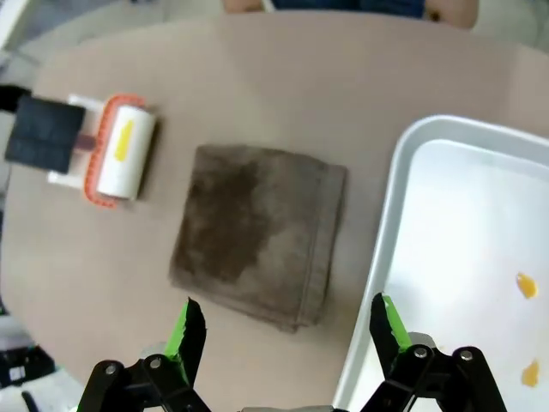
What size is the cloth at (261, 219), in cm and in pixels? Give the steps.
Real size ≈ 17.7 cm
Edges: (240, 312), (278, 149)
Apparent size = √((278 - 240)² + (312 - 149)²) = 167 px
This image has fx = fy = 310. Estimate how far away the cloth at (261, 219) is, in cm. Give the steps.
Depth = focal length × real size / apparent size = 310 × 17.7 / 167 = 32.9 cm
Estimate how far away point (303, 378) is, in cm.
29.4
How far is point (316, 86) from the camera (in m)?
0.307
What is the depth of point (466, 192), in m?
0.231
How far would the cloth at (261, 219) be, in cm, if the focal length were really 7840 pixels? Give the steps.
Depth = focal length × real size / apparent size = 7840 × 17.7 / 167 = 830.9 cm
